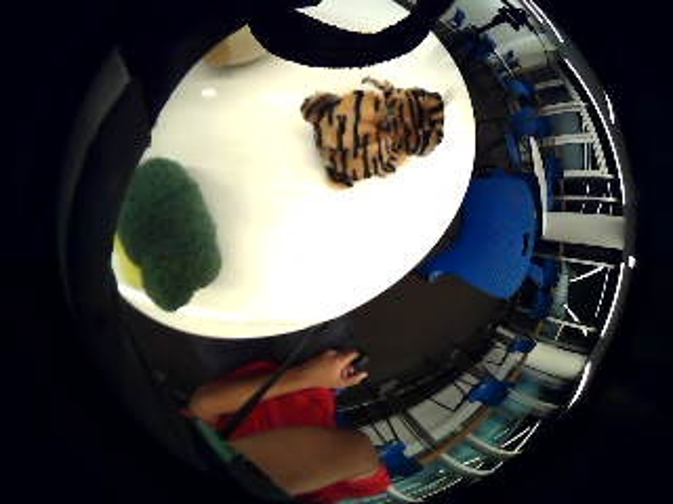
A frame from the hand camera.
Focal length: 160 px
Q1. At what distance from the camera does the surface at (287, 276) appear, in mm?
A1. 173 mm from the camera.

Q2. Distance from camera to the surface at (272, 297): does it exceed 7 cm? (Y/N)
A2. Y

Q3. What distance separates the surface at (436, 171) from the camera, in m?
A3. Roughly 0.232 m from the viewpoint.

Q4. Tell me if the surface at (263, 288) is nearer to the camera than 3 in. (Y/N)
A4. N

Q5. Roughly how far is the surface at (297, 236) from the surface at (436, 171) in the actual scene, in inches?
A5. Best guess: 9.8 in.

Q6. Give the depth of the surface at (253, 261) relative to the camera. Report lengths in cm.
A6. Looks like 15.8 cm.

